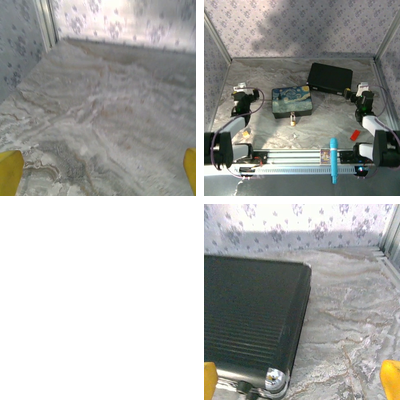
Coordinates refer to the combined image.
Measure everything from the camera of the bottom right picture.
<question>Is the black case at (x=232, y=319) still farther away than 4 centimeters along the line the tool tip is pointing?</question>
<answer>yep</answer>
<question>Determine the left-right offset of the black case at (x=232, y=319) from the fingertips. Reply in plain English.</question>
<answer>Roughly 8.0 centimeters left.</answer>
